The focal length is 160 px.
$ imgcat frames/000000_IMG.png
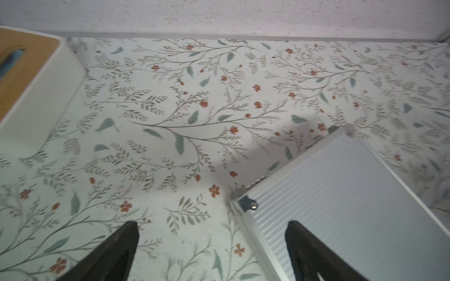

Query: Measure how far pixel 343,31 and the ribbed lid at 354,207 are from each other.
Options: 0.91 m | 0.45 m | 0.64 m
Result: 0.45 m
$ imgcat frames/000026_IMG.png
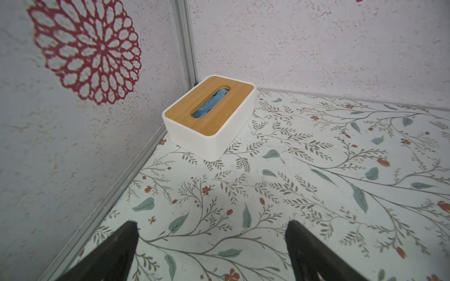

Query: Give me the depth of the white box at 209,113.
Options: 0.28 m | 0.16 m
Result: 0.28 m
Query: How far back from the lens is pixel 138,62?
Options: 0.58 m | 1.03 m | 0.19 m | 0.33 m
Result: 0.33 m
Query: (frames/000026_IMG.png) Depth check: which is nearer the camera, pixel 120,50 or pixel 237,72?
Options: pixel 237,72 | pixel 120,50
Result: pixel 120,50
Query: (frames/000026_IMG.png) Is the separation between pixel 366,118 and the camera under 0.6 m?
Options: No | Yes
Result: Yes
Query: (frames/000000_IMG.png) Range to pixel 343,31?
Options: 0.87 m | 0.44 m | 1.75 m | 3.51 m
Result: 0.44 m
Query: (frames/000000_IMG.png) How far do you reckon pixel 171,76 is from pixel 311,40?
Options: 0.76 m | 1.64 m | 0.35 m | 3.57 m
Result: 0.35 m
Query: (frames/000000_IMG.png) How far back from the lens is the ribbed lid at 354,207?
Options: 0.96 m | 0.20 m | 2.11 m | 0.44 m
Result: 0.20 m
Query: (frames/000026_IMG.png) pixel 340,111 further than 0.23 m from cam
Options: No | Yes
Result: Yes
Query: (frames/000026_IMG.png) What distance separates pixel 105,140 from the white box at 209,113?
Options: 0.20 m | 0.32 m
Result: 0.20 m
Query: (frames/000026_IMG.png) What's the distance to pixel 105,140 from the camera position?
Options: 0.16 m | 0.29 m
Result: 0.29 m
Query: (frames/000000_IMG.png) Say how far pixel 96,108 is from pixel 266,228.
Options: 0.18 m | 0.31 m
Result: 0.31 m
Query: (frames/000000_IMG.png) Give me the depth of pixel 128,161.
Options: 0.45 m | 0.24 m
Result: 0.24 m
